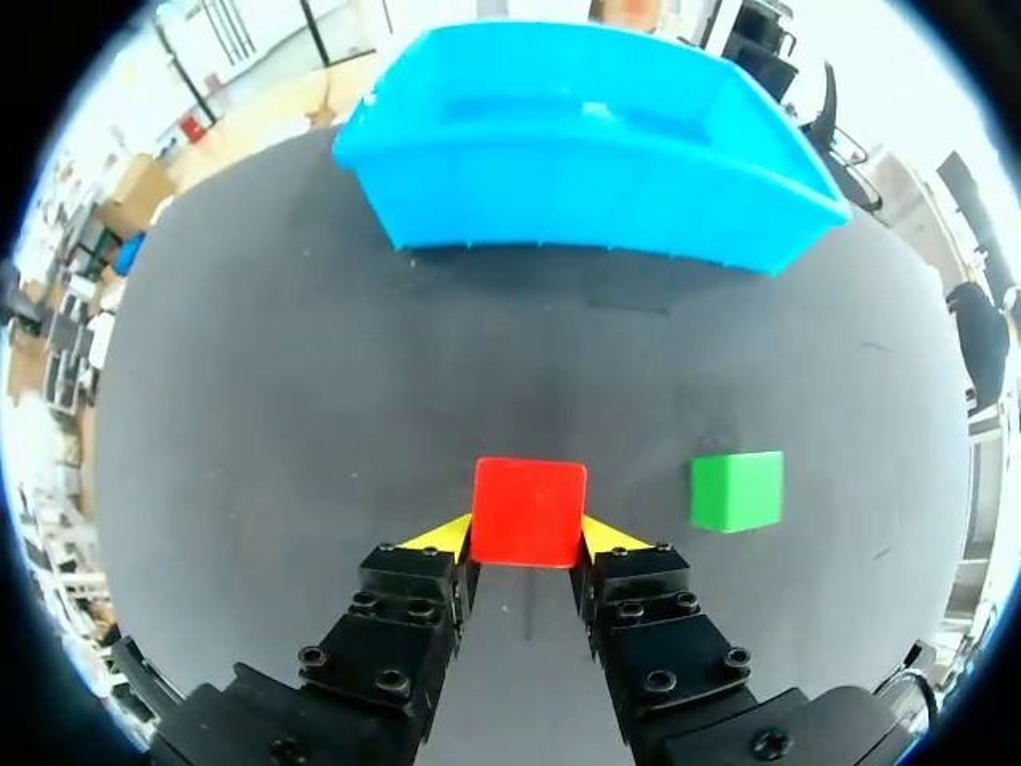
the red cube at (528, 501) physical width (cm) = 3.2
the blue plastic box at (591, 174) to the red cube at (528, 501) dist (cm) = 11.6
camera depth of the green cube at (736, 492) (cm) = 10.3
